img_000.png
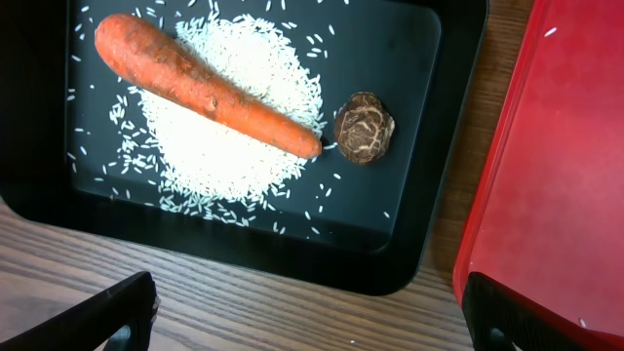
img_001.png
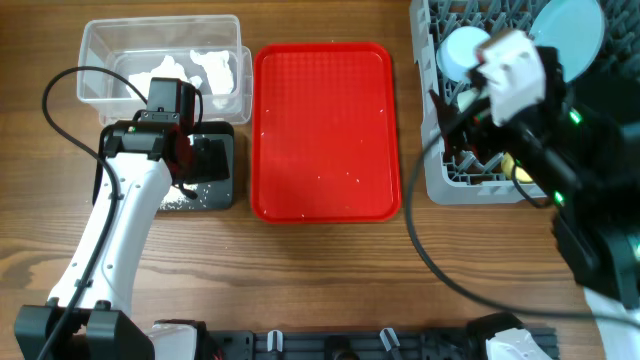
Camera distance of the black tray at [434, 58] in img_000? Close to 7.8 in.
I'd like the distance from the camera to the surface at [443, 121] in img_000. Roughly 7.0 in from the viewpoint.
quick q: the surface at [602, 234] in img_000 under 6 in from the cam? no
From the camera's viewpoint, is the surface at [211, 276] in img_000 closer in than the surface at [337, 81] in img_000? no
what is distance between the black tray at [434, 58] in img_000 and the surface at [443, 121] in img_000 About 1.8 in, straight-line.
